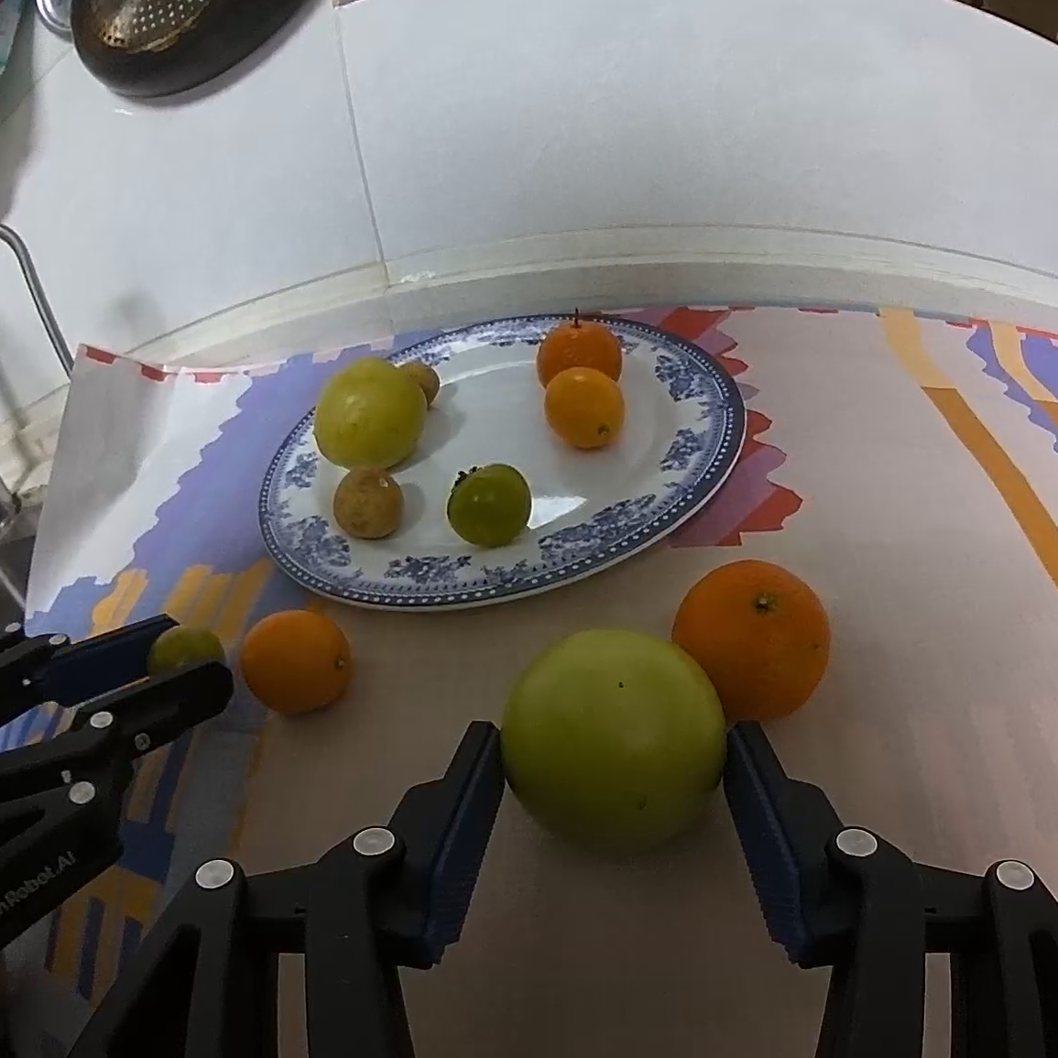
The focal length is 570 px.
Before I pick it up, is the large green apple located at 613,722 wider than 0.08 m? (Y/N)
N.
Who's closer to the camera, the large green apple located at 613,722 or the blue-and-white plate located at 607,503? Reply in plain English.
When the large green apple located at 613,722 and the blue-and-white plate located at 607,503 are compared by distance to the camera, the closer is the large green apple.
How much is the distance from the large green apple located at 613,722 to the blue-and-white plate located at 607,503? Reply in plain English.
From the large green apple located at 613,722 to the blue-and-white plate located at 607,503 it is 11.3 cm.
